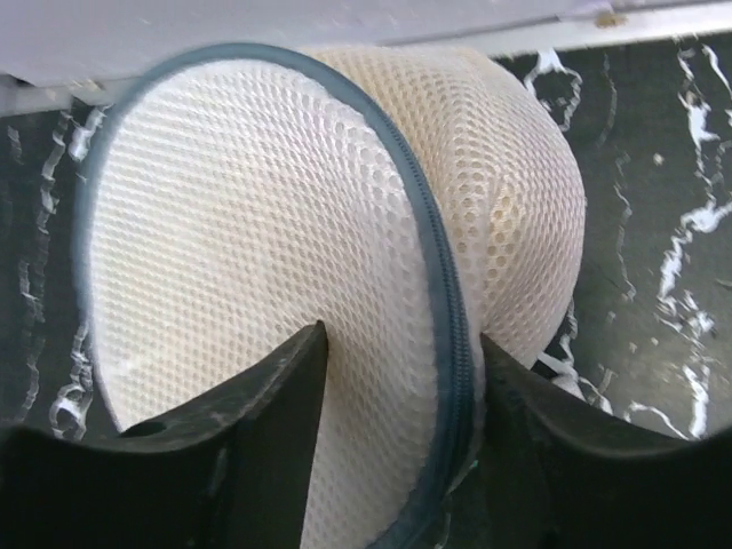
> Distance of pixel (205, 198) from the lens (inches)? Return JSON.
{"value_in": 6.1}
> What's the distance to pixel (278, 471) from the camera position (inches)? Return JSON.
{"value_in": 3.8}
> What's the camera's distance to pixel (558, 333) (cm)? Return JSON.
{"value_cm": 20.0}
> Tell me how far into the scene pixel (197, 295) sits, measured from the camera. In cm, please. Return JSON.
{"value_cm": 16.2}
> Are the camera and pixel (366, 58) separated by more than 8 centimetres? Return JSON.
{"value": true}
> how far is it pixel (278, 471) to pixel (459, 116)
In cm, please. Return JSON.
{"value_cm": 10.0}
